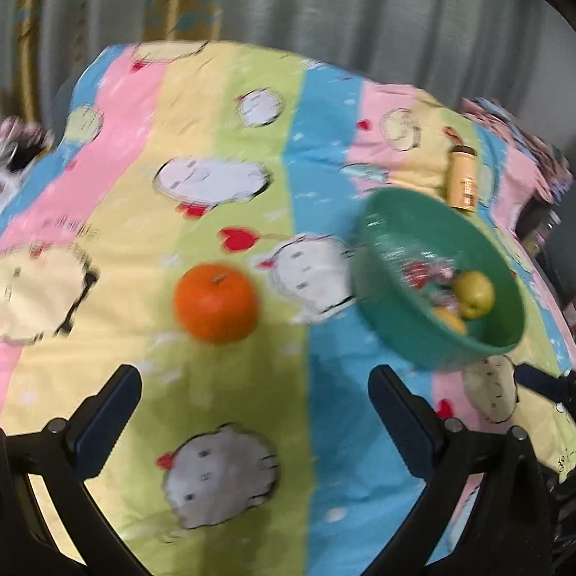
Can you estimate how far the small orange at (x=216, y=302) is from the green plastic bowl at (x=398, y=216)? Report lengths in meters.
0.232 m

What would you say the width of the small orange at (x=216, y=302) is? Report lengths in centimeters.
6.1 cm

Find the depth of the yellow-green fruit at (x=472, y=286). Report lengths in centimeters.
22.3 cm

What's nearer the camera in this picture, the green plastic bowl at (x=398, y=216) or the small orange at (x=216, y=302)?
the small orange

